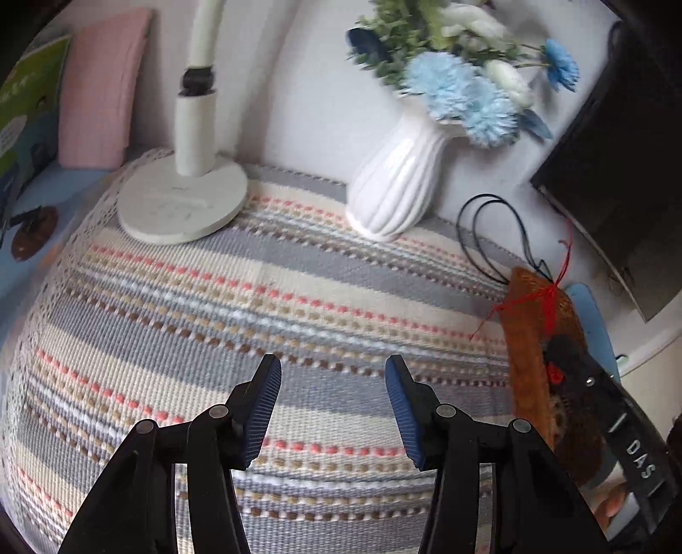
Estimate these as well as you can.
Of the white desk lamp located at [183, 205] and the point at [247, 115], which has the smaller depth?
That would be the white desk lamp located at [183, 205].
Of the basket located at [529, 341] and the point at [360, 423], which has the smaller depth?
That would be the point at [360, 423].
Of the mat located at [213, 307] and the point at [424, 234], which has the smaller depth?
That would be the mat located at [213, 307].
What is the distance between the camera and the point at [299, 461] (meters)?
The camera is 0.159 m from the point at [299, 461].
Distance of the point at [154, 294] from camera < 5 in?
no
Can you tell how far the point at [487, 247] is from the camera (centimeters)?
38.8 cm from the camera.
